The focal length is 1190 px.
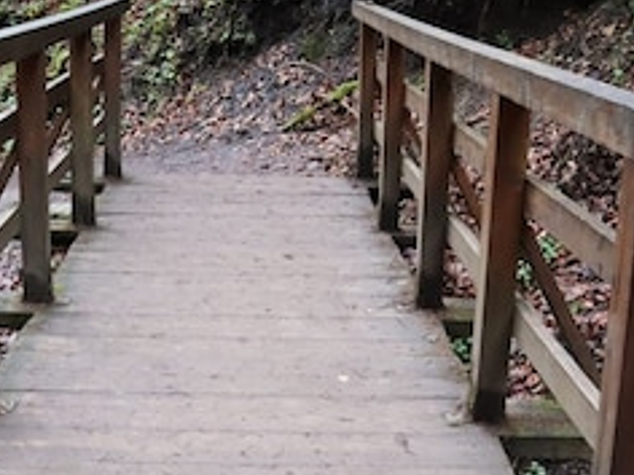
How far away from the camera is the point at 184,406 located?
13.2ft

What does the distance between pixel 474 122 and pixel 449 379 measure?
5390 millimetres

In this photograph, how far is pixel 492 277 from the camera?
12.1ft

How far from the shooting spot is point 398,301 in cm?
533

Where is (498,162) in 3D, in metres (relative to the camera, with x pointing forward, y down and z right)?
(3.55, -0.22, 0.53)

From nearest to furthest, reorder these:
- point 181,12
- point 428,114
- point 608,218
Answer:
1. point 428,114
2. point 608,218
3. point 181,12

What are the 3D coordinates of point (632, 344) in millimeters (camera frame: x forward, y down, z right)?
(2391, 214, 622)

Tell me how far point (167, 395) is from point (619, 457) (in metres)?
2.01

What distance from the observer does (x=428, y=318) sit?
5.08 metres

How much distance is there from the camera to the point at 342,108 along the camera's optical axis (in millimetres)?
10338

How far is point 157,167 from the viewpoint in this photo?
936 cm

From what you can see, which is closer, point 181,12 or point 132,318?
point 132,318

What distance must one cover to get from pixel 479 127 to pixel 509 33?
143 centimetres

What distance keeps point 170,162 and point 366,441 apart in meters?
6.44

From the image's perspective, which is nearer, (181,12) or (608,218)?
(608,218)

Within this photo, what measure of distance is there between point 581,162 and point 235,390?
368cm

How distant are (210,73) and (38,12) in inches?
144

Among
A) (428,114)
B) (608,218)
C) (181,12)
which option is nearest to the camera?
(428,114)

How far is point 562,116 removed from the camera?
291cm

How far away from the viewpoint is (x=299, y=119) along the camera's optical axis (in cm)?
1036

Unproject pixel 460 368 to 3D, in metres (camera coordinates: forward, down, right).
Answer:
(4.42, 0.49, 0.53)

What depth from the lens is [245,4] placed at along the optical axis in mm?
11711
